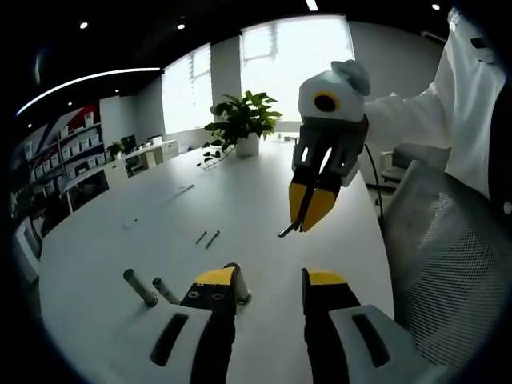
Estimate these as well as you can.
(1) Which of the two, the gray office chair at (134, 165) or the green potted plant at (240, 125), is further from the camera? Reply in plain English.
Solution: As for the gray office chair at (134, 165) and the green potted plant at (240, 125), the farther away is the gray office chair.
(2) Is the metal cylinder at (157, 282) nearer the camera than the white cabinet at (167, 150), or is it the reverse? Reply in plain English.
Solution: When the metal cylinder at (157, 282) and the white cabinet at (167, 150) are compared by distance to the camera, the closer is the metal cylinder.
